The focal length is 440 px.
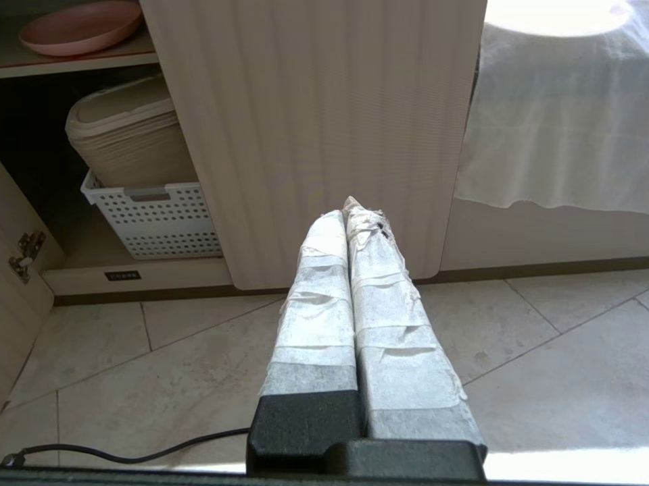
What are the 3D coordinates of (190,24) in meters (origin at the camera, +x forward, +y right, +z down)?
(0.509, -0.159, -0.261)

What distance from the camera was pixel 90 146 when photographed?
0.72 metres

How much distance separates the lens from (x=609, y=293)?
2.806ft

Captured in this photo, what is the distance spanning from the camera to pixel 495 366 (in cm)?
76.4

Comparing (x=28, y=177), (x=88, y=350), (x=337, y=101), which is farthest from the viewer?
(x=28, y=177)

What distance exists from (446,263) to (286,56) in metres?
0.50

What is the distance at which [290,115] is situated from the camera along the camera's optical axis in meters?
0.61

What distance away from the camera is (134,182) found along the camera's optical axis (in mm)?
786

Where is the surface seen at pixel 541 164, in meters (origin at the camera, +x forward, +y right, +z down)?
(0.681, 0.338, -0.123)

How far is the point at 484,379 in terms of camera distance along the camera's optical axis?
0.75 metres

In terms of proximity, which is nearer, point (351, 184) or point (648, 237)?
point (351, 184)

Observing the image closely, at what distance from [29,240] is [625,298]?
1165 millimetres

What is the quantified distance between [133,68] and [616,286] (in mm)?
1011

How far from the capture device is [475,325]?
821mm

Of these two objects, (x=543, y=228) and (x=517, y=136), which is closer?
(x=517, y=136)

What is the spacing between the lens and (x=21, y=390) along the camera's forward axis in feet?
2.62

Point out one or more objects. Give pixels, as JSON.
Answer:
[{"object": "black cable", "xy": [128, 460]}]

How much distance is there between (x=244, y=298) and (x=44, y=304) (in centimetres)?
40.5
